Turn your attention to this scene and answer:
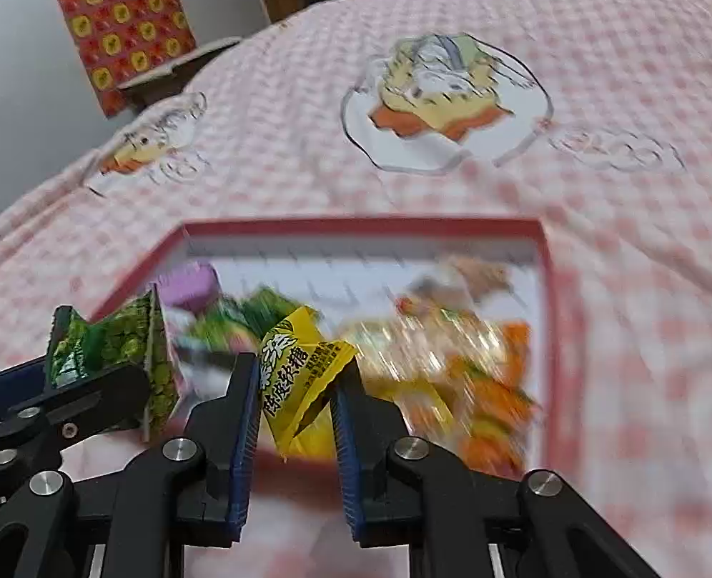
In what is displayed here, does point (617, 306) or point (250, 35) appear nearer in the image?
point (617, 306)

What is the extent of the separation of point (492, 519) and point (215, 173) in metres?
0.525

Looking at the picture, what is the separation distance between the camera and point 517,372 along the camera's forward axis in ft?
0.642

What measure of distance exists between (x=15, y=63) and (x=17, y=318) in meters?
1.631

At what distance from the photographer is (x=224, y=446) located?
8.0 centimetres

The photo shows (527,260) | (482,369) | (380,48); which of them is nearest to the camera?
(482,369)

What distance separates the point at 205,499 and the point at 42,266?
502 millimetres

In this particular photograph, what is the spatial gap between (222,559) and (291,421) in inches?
4.47

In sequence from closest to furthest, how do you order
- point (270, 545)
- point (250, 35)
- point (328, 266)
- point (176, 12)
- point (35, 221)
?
point (270, 545)
point (328, 266)
point (35, 221)
point (176, 12)
point (250, 35)

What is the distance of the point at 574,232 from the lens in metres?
0.278

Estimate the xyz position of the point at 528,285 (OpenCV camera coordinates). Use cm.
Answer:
(10.7, -0.1, 25.8)

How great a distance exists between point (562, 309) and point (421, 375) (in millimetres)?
98

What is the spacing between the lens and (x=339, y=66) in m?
0.605

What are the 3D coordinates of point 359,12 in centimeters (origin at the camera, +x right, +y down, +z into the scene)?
(2.0, -50.1, 69.4)

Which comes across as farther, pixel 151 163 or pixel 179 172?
pixel 151 163

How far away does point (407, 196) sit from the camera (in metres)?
0.378

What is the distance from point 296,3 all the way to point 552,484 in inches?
138.66

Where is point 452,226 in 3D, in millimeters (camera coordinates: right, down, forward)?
(63, -40, 282)

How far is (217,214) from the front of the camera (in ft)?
1.389

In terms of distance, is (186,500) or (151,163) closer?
(186,500)

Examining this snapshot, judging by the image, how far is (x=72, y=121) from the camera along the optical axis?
5.078 ft

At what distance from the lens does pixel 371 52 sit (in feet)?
1.980

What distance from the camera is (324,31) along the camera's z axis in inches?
26.92
